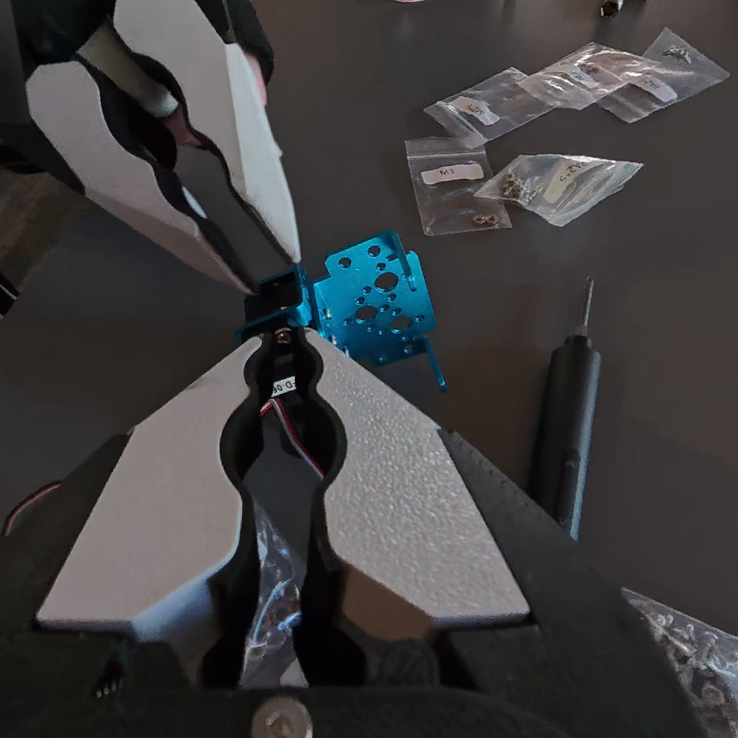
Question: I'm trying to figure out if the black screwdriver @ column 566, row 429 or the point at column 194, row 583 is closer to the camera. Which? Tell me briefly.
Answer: Going with the point at column 194, row 583.

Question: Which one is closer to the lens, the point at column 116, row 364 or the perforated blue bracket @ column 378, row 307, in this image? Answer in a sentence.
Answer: The closer one is the perforated blue bracket @ column 378, row 307.

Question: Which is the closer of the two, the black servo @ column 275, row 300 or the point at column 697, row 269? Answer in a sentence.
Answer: The black servo @ column 275, row 300 is nearer.

